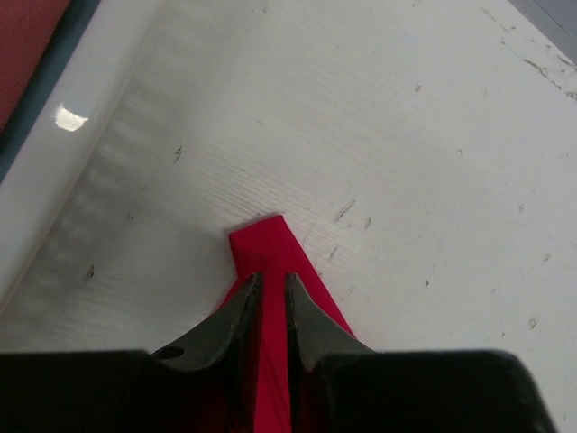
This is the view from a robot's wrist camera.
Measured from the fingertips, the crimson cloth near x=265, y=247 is 2 cm away.
